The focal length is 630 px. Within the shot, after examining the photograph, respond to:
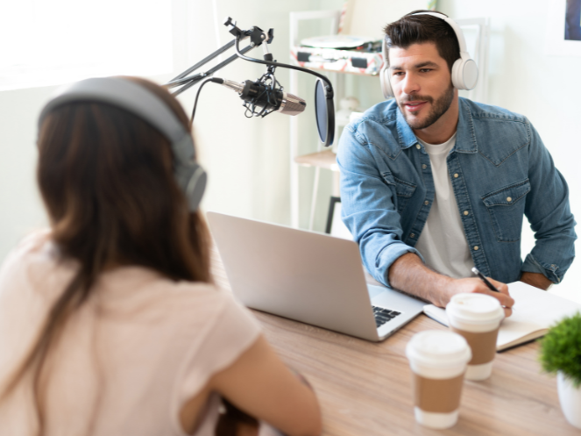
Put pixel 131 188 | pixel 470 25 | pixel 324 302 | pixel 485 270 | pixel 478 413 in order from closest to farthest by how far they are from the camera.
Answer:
1. pixel 131 188
2. pixel 478 413
3. pixel 324 302
4. pixel 485 270
5. pixel 470 25

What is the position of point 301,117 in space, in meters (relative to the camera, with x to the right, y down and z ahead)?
(0.06, -0.49, 3.09)

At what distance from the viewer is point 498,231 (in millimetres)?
1640

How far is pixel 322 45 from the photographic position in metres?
2.62

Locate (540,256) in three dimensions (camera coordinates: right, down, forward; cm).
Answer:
(66, 10, 164)

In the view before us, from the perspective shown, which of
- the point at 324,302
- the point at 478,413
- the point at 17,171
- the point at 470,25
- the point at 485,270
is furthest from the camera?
the point at 470,25

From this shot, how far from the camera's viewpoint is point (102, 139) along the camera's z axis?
2.27 feet

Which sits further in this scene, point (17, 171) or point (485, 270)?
point (17, 171)

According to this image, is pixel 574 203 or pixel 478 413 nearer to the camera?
pixel 478 413

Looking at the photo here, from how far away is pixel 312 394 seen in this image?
82 cm

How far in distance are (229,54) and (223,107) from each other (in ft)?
0.74

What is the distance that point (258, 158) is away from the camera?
295 cm

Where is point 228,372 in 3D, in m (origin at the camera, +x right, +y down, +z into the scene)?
(-0.07, 0.18, 0.71)

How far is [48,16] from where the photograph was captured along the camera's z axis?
223 centimetres

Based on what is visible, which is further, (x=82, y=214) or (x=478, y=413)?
(x=478, y=413)

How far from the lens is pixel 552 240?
65.0 inches

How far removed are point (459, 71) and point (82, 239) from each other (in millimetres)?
1221

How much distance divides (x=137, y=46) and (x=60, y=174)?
194cm

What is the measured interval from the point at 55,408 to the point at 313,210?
96.8 inches

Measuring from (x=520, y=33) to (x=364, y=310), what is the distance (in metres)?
1.84

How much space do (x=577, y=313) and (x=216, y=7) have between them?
6.93 ft

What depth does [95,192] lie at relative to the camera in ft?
2.32

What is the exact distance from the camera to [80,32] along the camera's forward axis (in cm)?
234
